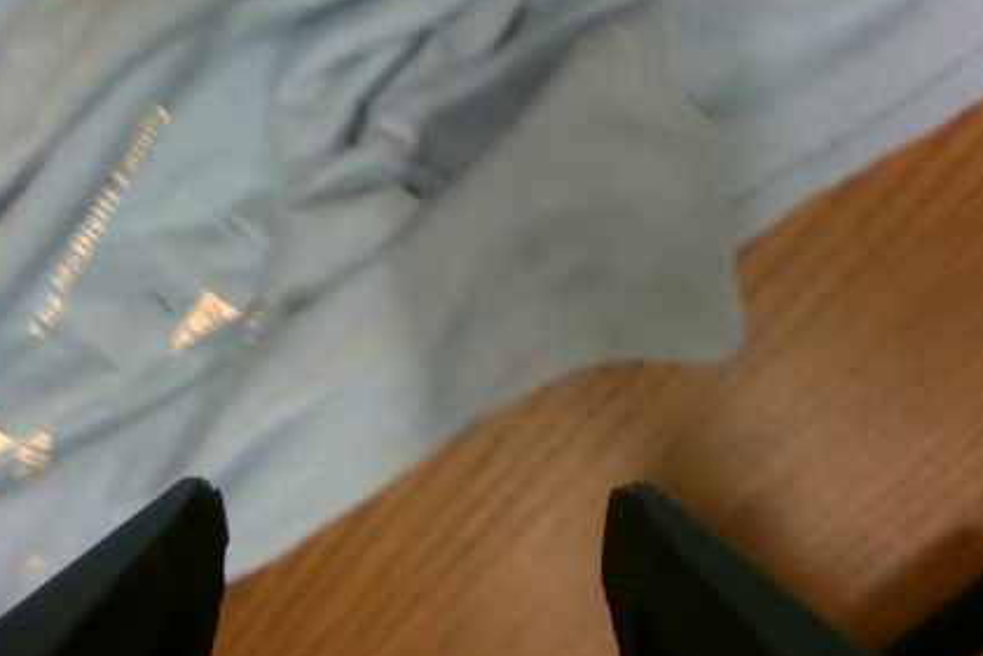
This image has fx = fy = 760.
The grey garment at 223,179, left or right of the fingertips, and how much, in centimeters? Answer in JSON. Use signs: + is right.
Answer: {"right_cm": -6.7}
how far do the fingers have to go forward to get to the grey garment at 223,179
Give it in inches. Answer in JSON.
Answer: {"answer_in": 7.0}
